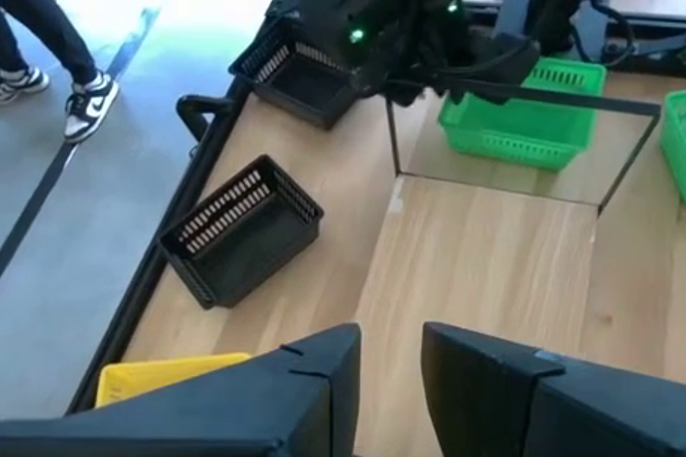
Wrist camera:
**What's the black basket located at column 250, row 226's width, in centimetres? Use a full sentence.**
Width-wise, the black basket located at column 250, row 226 comes in at 16.4cm.

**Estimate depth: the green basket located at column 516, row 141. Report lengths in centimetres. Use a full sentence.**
Along the camera's viewing axis, the green basket located at column 516, row 141 is 50.4cm out.

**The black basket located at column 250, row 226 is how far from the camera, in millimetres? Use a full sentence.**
Measured from the camera, the black basket located at column 250, row 226 is 586mm away.

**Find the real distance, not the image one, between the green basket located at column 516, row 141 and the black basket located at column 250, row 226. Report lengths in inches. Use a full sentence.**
distance from the green basket located at column 516, row 141 to the black basket located at column 250, row 226 is roughly 12.4in

